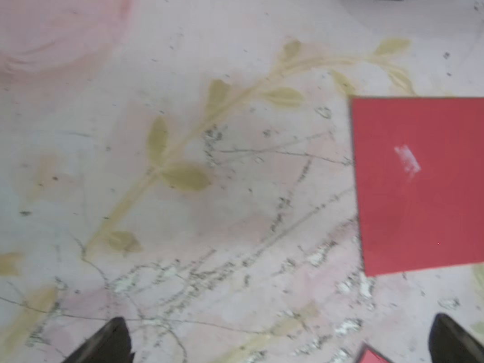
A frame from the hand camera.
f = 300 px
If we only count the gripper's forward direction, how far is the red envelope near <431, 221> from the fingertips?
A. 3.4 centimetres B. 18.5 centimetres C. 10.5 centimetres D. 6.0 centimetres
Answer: C
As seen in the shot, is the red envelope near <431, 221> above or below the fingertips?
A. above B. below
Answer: A
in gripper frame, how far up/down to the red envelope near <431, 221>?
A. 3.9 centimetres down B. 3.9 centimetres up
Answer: A
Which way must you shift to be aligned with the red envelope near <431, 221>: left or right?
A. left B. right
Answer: B
